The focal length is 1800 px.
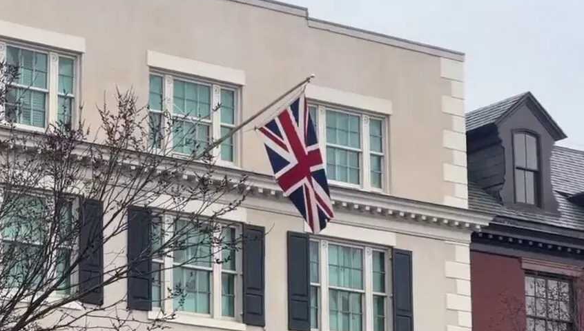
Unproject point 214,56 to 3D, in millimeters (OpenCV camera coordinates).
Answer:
(-1301, -1832, 30162)

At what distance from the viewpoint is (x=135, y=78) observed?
29.1m

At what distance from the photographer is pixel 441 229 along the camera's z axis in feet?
106

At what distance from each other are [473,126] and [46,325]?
1171cm

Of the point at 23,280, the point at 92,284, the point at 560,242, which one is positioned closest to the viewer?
the point at 23,280

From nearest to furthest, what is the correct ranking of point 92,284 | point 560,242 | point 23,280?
point 23,280, point 92,284, point 560,242

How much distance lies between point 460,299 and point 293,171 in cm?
544

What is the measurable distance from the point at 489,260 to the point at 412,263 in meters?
2.12

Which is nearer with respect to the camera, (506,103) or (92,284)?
(92,284)

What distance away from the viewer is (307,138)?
28.3 m

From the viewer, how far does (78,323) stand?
2765 cm

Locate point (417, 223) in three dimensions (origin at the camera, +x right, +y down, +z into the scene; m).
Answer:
(2.22, 1.03, 31.85)

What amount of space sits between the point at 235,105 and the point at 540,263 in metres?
7.21

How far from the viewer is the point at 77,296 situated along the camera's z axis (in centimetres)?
2034

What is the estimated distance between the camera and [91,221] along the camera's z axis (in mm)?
22071

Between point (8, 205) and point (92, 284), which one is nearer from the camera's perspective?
point (8, 205)

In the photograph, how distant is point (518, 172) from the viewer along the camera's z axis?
35.0 m

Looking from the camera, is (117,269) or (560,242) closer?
(117,269)

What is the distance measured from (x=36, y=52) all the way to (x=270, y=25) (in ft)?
15.3

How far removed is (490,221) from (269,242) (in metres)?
4.82

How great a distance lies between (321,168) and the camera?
2835cm

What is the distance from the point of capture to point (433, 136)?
32.6 m

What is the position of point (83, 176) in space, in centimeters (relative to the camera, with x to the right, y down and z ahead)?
(-277, 15, 2394)
